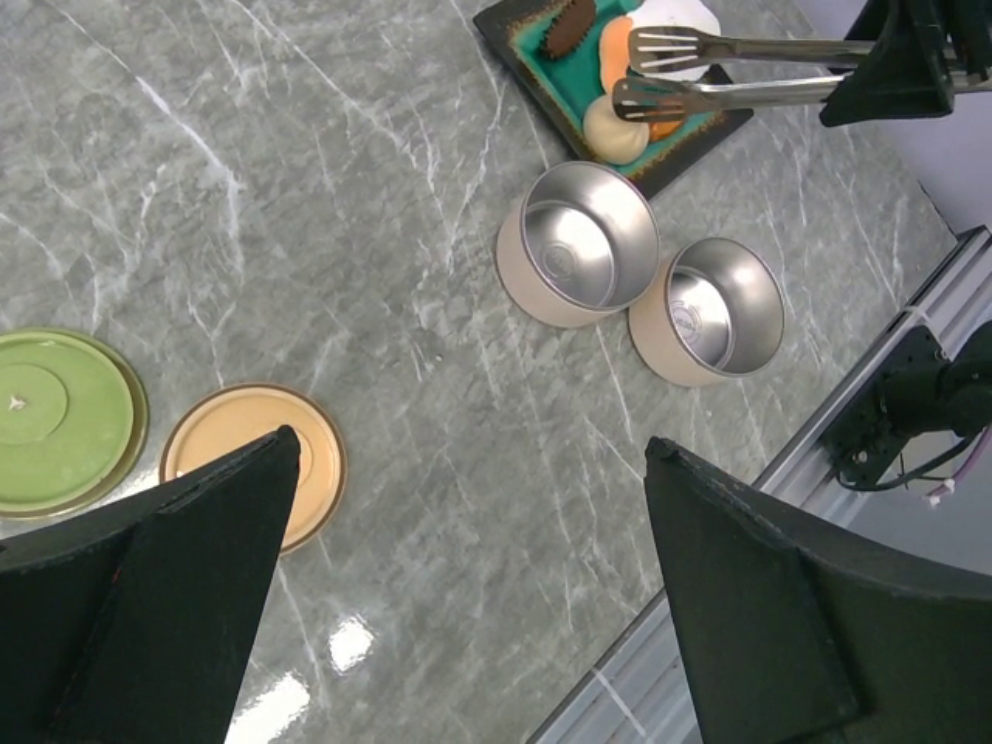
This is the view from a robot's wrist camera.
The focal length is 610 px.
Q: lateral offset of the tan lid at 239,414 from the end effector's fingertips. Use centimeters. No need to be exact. left: 16 centimeters
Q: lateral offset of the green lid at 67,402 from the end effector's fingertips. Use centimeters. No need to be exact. left: 25 centimeters
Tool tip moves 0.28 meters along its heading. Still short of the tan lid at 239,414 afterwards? no
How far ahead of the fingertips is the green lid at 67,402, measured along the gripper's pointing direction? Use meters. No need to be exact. 0.13 meters
